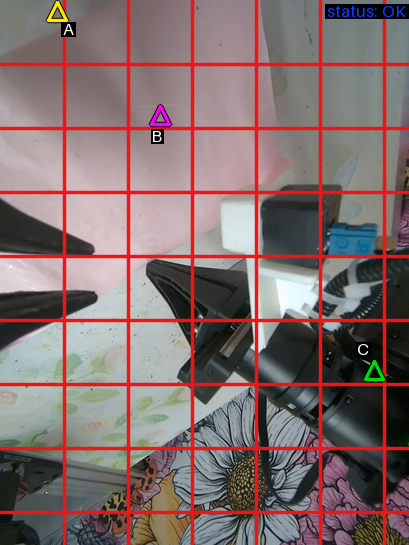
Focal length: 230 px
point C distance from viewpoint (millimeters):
146
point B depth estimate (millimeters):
147
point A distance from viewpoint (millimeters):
164
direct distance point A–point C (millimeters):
316
